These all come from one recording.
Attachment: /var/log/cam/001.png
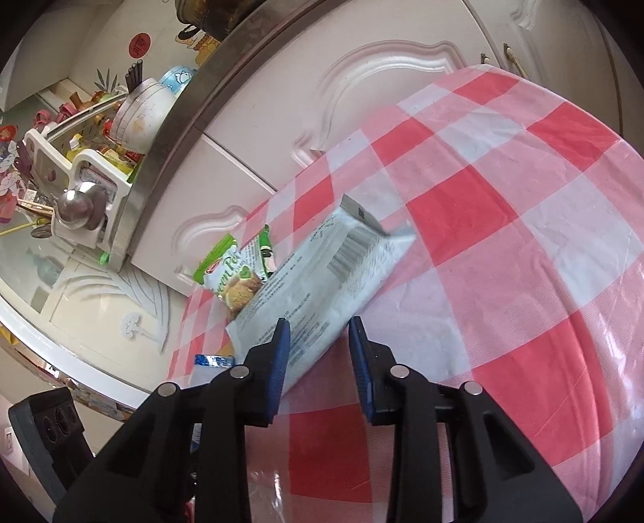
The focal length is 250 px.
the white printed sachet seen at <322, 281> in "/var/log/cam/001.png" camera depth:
5.5 in
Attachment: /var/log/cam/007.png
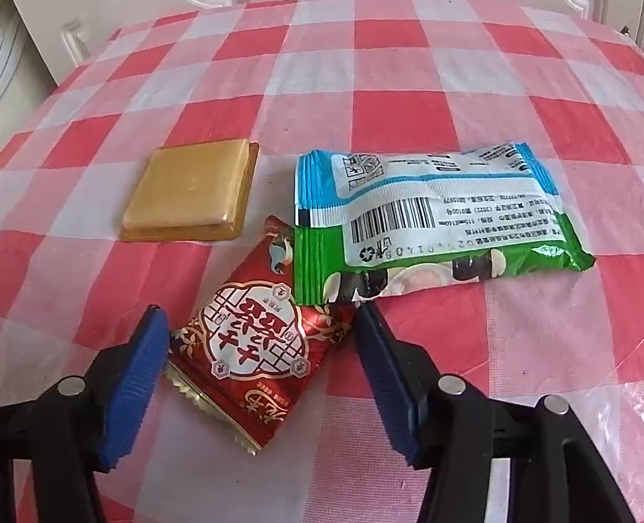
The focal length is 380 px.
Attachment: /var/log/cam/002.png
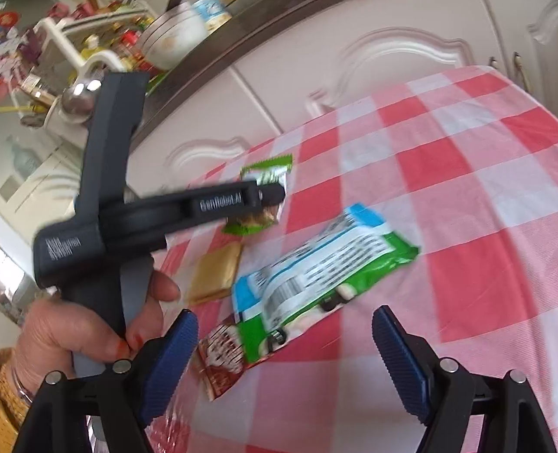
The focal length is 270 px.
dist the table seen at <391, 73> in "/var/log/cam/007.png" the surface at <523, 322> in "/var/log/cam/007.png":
6.7 in
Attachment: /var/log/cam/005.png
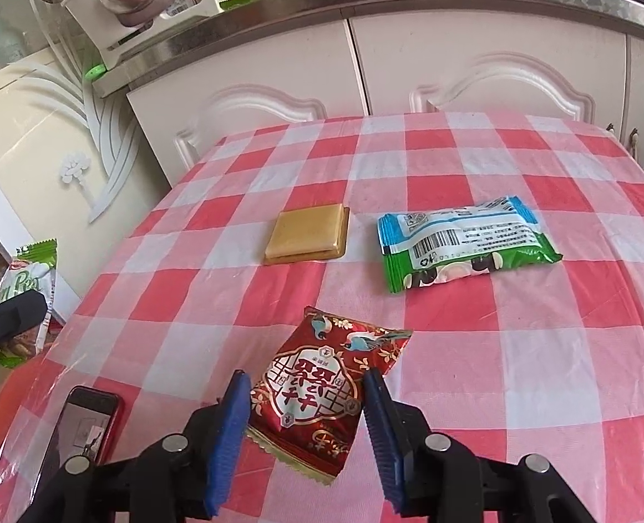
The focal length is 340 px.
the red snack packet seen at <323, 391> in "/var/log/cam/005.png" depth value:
4.6 in
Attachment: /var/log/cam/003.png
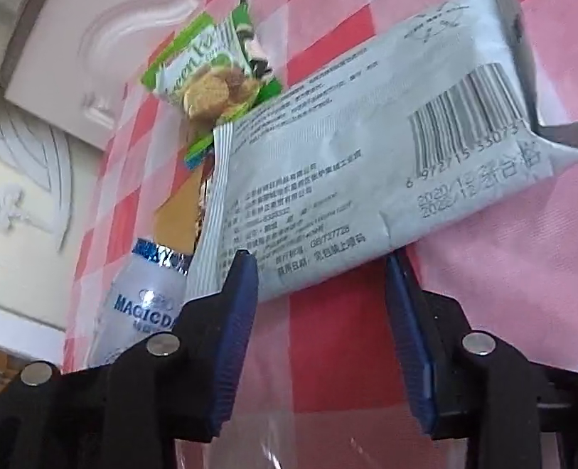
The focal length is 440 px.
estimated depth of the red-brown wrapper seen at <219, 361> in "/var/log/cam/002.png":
6.8 in
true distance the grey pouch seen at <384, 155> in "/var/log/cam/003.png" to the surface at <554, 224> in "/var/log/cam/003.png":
2.0 in
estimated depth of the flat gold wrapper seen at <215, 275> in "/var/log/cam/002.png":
9.5 in
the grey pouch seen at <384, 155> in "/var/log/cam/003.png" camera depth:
4.6 in
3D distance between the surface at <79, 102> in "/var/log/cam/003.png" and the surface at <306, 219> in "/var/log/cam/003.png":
20.3 in
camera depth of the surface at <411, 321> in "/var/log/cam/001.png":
4.6 in
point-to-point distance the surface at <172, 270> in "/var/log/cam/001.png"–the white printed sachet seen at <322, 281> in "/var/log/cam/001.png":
19.6 in
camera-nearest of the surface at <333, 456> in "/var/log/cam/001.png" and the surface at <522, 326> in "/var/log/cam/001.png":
the surface at <522, 326> in "/var/log/cam/001.png"
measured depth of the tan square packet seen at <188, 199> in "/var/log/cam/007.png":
6.4 in
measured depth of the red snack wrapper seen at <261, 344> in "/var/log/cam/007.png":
4.5 in
